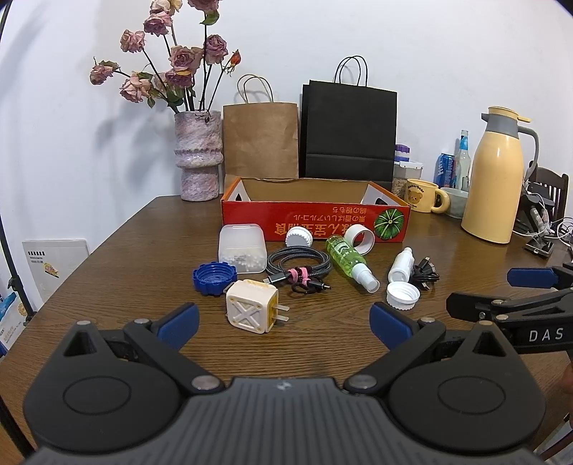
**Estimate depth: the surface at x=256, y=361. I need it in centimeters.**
Estimated at 21.3 cm.

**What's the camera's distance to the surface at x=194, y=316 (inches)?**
Approximately 5.2 in.

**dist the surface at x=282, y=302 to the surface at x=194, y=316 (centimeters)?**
Just about 17.1 cm.

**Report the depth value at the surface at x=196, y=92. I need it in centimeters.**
Roughly 66.1 cm.

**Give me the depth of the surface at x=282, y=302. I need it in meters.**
Approximately 0.295 m.

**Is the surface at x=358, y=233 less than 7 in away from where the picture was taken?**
no

